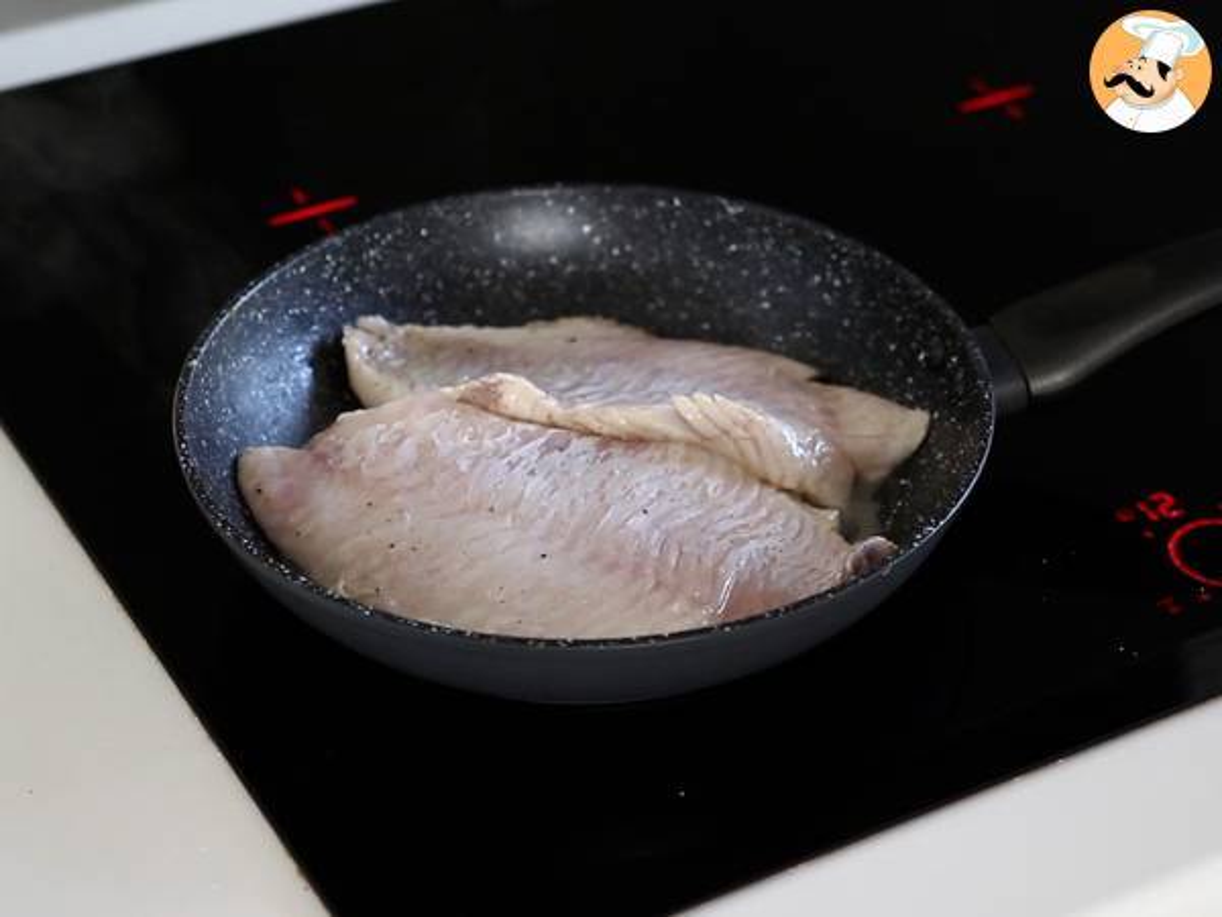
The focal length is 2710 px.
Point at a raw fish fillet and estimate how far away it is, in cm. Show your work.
Pixel: (538, 522)
Edges: (245, 492), (874, 565)
Span in the image = √((874 − 245)² + (565 − 492)²) = 633 px
Actual span ≈ 20.7 cm
Depth = focal length × actual span / span in the image = 2710 × 20.7 / 633 = 88.6 cm
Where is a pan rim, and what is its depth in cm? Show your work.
Pixel: (520, 640)
Edges: (178, 439), (996, 414)
Span in the image = √((996 − 178)² + (439 − 414)²) = 818 px
Actual span ≈ 25.2 cm
Depth = focal length × actual span / span in the image = 2710 × 25.2 / 818 = 83.5 cm
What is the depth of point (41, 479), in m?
0.916
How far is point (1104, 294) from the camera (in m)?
0.922
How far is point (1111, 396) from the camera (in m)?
0.974
